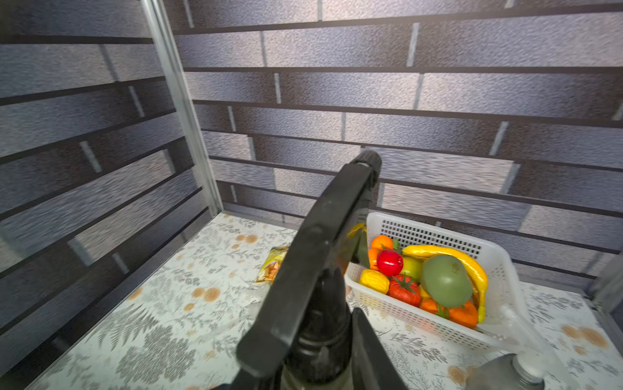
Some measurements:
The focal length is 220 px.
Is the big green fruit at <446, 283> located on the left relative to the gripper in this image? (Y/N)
N
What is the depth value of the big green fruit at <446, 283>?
43.4 cm
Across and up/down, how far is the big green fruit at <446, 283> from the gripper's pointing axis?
26.0 cm to the right, 25.0 cm down
